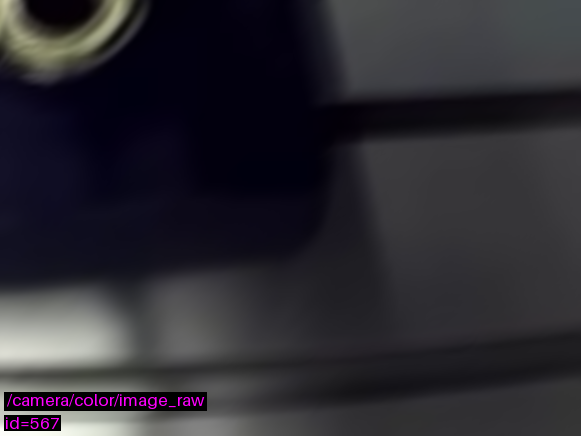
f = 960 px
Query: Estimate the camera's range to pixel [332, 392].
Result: Depth: 16.9 cm.
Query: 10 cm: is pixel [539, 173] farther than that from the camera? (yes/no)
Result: yes
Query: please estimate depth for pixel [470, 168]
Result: I'd estimate 18.0 cm.
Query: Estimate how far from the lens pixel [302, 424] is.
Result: About 16.1 cm from the camera.
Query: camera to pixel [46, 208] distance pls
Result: I'd say 16.8 cm.
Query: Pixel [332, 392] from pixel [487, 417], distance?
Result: 2.8 cm or so.
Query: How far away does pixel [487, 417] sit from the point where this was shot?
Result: 16.3 cm.
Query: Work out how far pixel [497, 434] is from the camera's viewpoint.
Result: About 16.2 cm.
